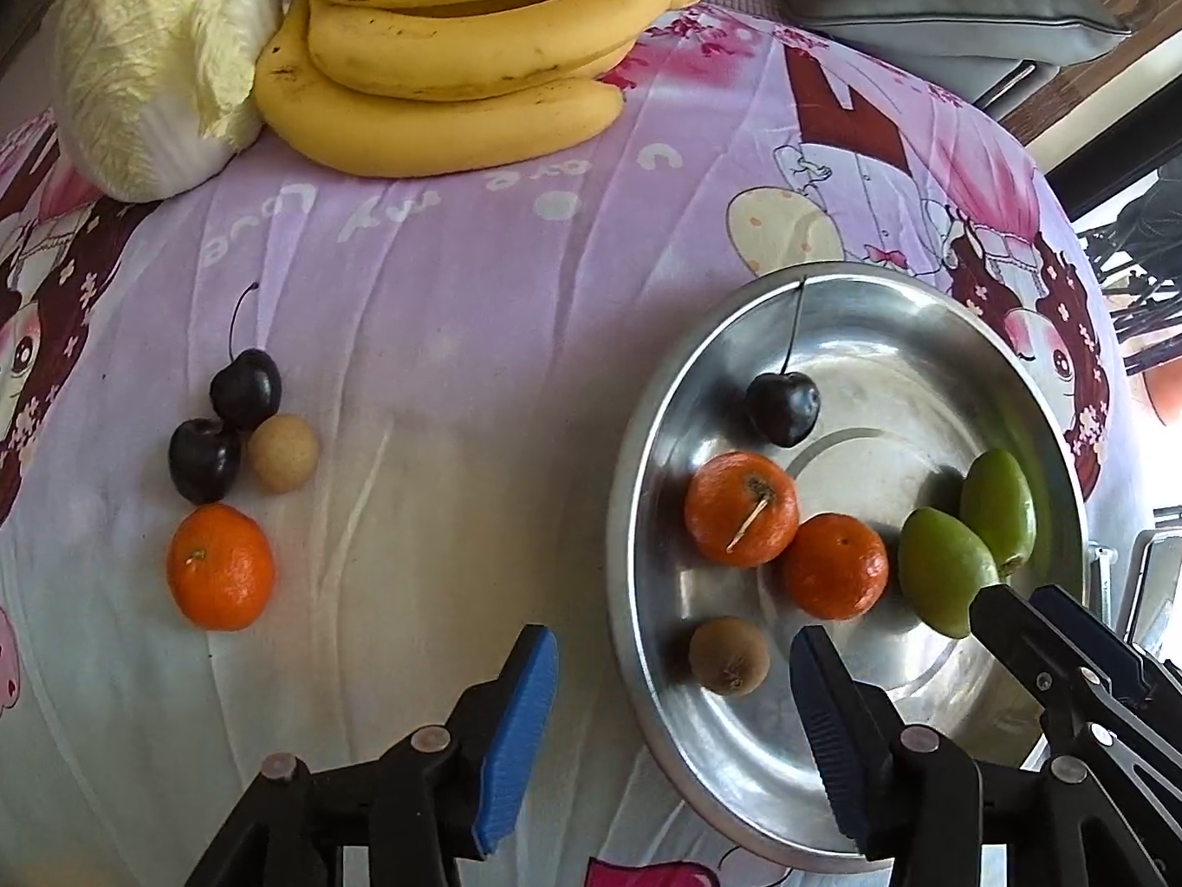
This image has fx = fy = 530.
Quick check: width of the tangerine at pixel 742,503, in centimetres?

4

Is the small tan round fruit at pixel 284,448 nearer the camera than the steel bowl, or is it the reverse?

small tan round fruit

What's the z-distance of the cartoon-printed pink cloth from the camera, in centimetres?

17

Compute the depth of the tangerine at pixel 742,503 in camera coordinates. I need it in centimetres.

16

